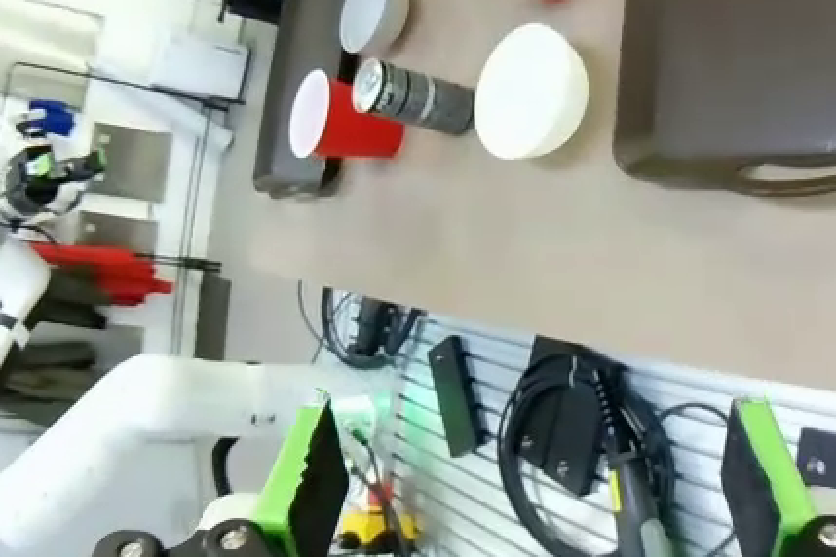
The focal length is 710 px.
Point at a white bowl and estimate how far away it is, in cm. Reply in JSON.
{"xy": [379, 0], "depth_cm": 78.0}
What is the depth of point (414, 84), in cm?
63.8
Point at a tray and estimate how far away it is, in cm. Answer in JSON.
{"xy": [815, 26], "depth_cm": 41.9}
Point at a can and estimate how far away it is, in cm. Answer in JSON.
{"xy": [421, 100], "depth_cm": 64.5}
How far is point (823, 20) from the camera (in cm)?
41.5
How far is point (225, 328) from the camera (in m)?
4.032
